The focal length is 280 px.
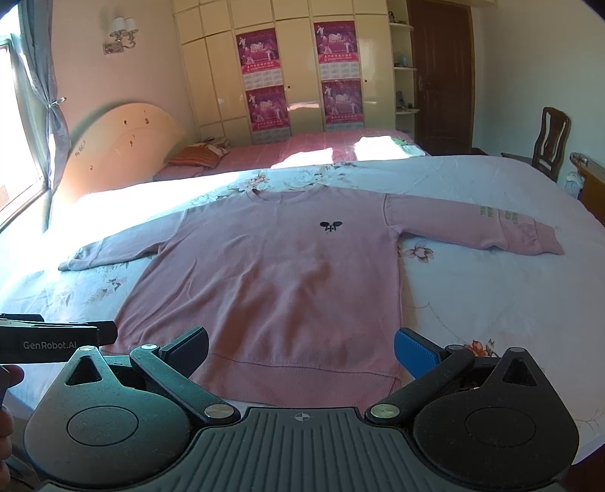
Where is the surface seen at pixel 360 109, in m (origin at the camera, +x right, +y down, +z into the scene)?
(0.585, -1.536, 2.515)

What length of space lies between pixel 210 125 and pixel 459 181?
2716 mm

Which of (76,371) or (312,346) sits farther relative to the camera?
(312,346)

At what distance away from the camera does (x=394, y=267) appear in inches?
17.05

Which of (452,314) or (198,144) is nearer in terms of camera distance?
(452,314)

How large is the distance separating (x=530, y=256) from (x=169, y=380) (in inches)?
22.80

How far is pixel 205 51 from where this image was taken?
2.111 metres

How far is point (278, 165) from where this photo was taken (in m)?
1.632

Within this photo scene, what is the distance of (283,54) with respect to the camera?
7.143 ft

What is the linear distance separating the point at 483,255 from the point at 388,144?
1.445 meters

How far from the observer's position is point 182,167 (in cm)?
192.4

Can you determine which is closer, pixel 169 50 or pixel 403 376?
pixel 403 376

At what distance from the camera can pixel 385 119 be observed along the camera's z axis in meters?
2.569

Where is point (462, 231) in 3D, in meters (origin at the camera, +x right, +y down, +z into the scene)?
(0.313, -0.059, 0.491)

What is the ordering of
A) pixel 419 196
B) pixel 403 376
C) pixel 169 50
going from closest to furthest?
pixel 403 376 → pixel 419 196 → pixel 169 50

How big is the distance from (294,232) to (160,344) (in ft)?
1.066

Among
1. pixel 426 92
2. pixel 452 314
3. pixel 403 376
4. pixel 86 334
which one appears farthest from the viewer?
pixel 426 92

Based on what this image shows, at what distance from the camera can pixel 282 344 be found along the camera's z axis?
347 millimetres

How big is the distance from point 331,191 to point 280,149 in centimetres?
156.0

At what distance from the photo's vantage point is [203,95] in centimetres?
241.3

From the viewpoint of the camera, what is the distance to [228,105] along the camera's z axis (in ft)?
8.227

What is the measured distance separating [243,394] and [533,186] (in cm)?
87.0

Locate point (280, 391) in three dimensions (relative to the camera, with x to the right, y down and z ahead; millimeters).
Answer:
(-26, 149, 300)
